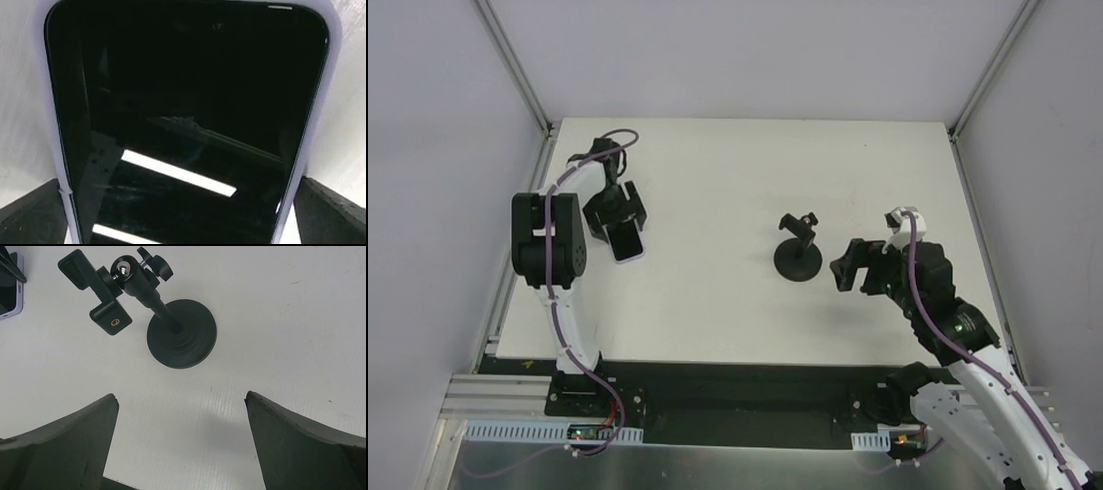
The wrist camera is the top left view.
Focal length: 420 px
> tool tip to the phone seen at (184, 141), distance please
That's about 3.1 cm.
